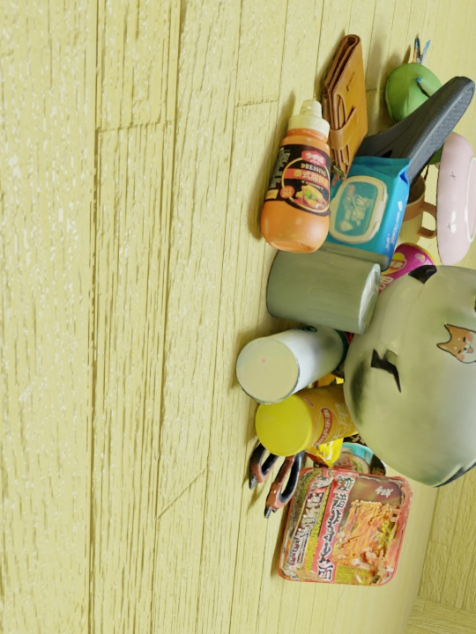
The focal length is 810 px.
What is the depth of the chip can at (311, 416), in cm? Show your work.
Opposite edges: (256, 435), (346, 405)
Real span across the view ≈ 11.5 cm
Span in pixels = √((346 - 256)² + (435 - 405)²) = 95 px
Depth = focal length · real span / span in pixels = 810 · 11.5 / 95 = 98.1 cm
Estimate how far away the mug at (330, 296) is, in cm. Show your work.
Opposite edges: (268, 277), (376, 299)
Real span across the view ≈ 12.1 cm
Span in pixels = √((376 - 268)² + (299 - 277)²) = 110 px
Depth = focal length · real span / span in pixels = 810 · 12.1 / 110 = 89.1 cm
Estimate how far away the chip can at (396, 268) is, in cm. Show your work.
Opposite edges: (429, 253), (332, 373)
Real span across the view ≈ 21.1 cm
Span in pixels = √((429 - 332)² + (373 - 253)²) = 154 px
Depth = focal length · real span / span in pixels = 810 · 21.1 / 154 = 111.0 cm
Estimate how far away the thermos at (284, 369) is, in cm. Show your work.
Opposite edges: (239, 384), (342, 333)
Real span across the view ≈ 12.9 cm
Span in pixels = √((342 - 239)² + (384 - 333)²) = 115 px
Depth = focal length · real span / span in pixels = 810 · 12.9 / 115 = 90.9 cm
